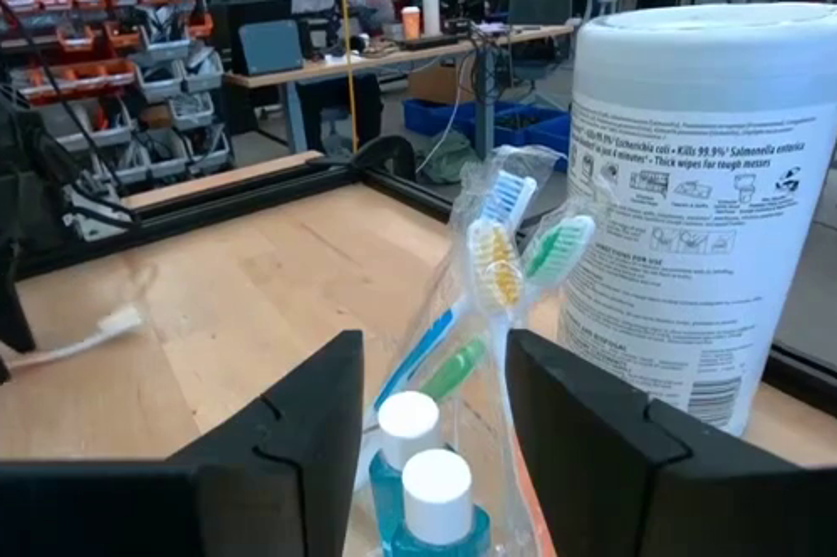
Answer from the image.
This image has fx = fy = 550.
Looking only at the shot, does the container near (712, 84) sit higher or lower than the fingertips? higher
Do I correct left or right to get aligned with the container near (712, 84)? right
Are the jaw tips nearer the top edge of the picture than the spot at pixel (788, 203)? no
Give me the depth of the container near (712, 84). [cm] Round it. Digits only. 20
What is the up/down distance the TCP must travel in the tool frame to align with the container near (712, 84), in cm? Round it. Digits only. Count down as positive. -5
